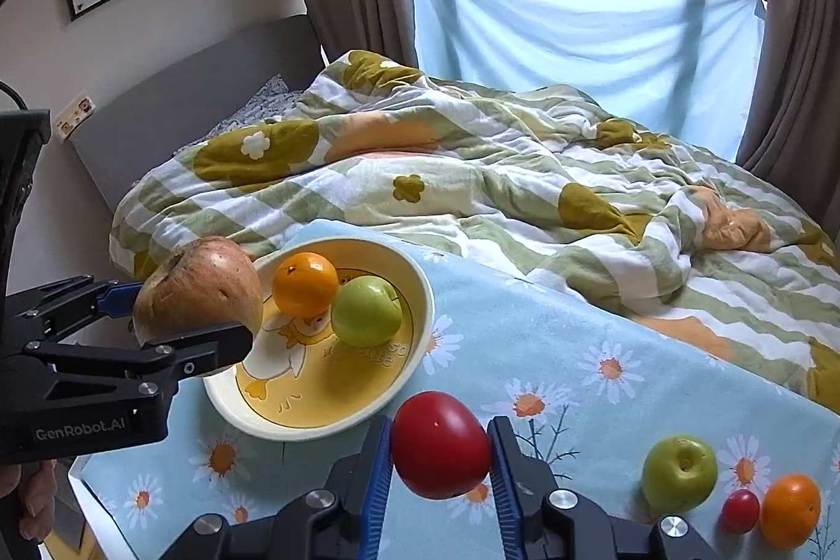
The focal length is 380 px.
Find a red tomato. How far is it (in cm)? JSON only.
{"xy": [441, 447], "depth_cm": 10.3}
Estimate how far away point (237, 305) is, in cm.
15.4
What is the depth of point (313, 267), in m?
0.29
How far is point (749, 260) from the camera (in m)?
0.57
